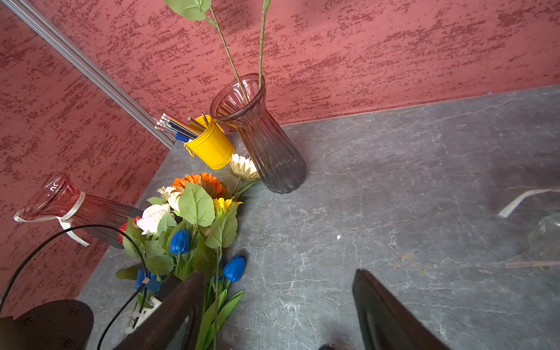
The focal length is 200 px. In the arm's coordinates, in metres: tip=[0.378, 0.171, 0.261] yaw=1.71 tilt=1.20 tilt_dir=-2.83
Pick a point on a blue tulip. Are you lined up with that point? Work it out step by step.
Blue tulip: at (234, 269)
Going straight down, the gripper lands at: (352, 327)
Offset right in the image ≈ -0.182 m
Offset up in the image ≈ 0.080 m
Image right, in the arm's axes = (cos(yaw), sin(yaw)) = (cos(1.71), sin(1.71)) = (-0.139, 0.990)
Image up, in the arm's axes = (-sin(yaw), cos(yaw)) = (-0.990, -0.139)
Move = offset right × image right + offset up × image up = -0.182 × (-0.139, 0.990) + 0.080 × (-0.990, -0.139) = (-0.054, -0.191) m
New position = tip + move = (0.378, 0.171) + (-0.054, -0.191) = (0.324, -0.020) m
Length of the move = √((-0.054)² + (-0.191)²) = 0.198 m
Lined up (within 0.02 m)? 0.198 ≥ 0.02, so no
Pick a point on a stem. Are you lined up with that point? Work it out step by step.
Stem: at (243, 92)
Going straight down, the gripper lands at: (352, 327)
Offset right in the image ≈ -0.080 m
Offset up in the image ≈ 0.286 m
Image right, in the arm's axes = (cos(yaw), sin(yaw)) = (cos(1.71), sin(1.71)) = (-0.139, 0.990)
Image up, in the arm's axes = (-sin(yaw), cos(yaw)) = (-0.990, -0.139)
Move = offset right × image right + offset up × image up = -0.080 × (-0.139, 0.990) + 0.286 × (-0.990, -0.139) = (-0.272, -0.119) m
New position = tip + move = (0.378, 0.171) + (-0.272, -0.119) = (0.106, 0.052) m
Length of the move = √((-0.272)² + (-0.119)²) = 0.297 m
Lined up (within 0.02 m)? 0.297 ≥ 0.02, so no
